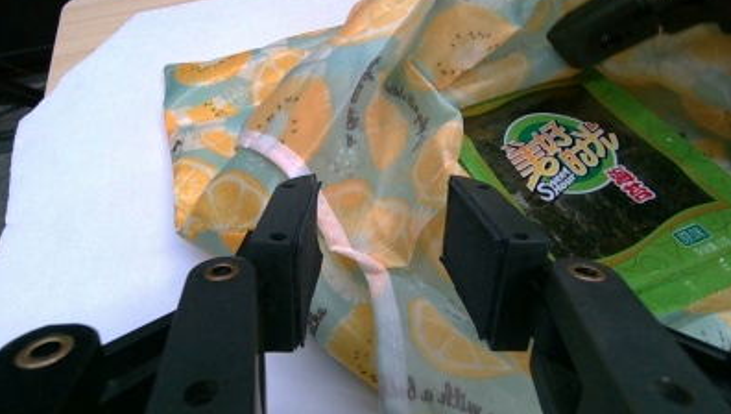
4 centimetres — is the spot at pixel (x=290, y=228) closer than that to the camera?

Nope.

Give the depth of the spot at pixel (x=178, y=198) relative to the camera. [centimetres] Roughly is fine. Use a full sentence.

The z-distance from the camera to the spot at pixel (x=178, y=198) is 19 centimetres.

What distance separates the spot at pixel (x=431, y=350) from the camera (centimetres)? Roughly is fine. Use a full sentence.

The distance between the lens and the spot at pixel (x=431, y=350) is 13 centimetres.

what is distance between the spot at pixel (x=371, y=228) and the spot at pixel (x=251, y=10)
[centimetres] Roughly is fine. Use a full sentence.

The estimated distance from the spot at pixel (x=251, y=10) to the spot at pixel (x=371, y=228) is 23 centimetres.

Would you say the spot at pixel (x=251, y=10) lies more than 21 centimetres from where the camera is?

Yep.

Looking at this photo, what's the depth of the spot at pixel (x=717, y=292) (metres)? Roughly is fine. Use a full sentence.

The camera is separated from the spot at pixel (x=717, y=292) by 0.15 metres.

